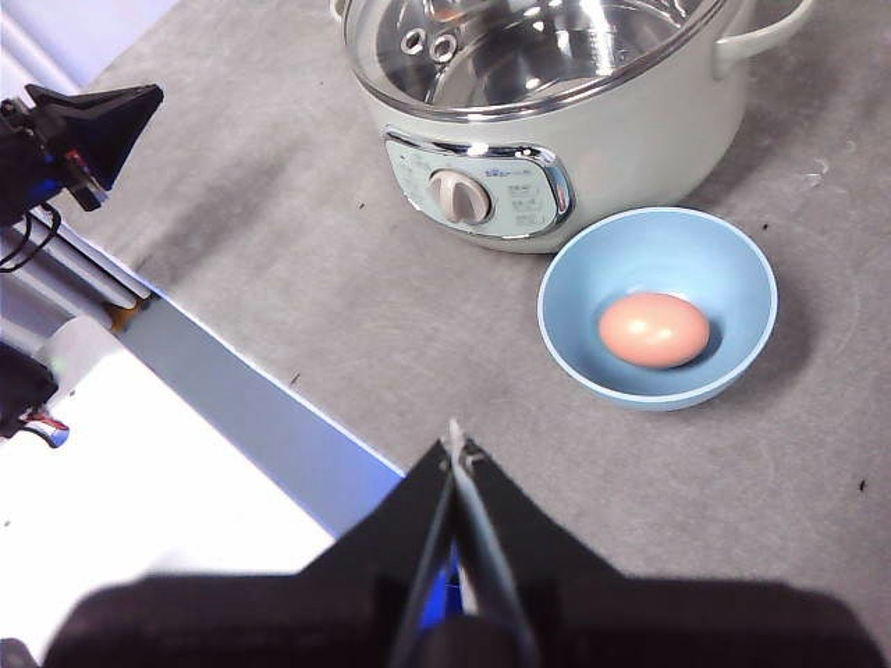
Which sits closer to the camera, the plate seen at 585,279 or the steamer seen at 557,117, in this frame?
The steamer.
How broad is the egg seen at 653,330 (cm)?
Approximately 4.3 cm.
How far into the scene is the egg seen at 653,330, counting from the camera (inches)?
Approximately 13.6 in.
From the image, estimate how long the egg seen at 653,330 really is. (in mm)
Approximately 61 mm.
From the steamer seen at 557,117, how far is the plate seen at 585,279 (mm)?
Approximately 104 mm.
